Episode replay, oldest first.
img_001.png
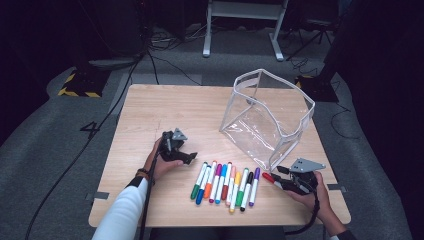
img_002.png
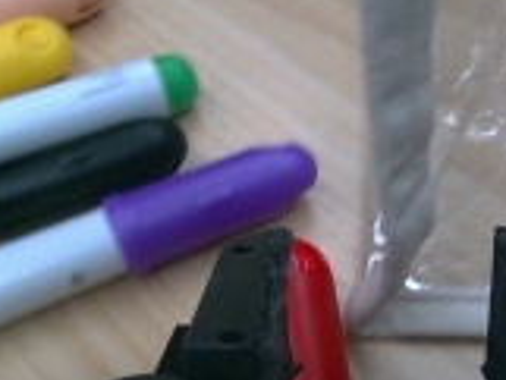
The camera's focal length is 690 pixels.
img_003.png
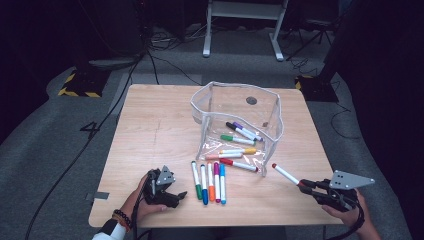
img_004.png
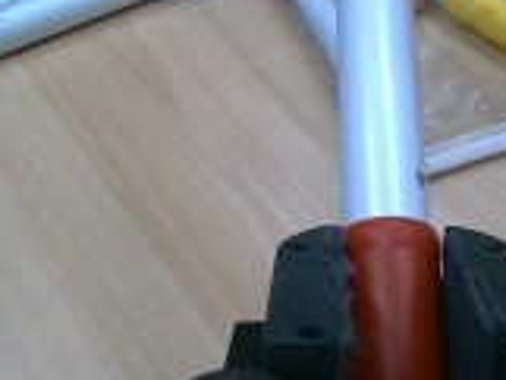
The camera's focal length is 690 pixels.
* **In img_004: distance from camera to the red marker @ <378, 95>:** 11.2 centimeters.
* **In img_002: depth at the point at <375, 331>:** 14.2 centimeters.
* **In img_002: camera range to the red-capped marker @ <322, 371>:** 10.9 centimeters.
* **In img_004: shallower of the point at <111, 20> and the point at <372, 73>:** The point at <372, 73>.
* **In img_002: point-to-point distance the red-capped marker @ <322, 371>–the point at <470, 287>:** 5.4 centimeters.
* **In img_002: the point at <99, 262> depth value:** 14.5 centimeters.
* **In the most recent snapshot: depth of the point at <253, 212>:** 23.4 centimeters.
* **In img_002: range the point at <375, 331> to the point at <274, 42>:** 8.9 centimeters.
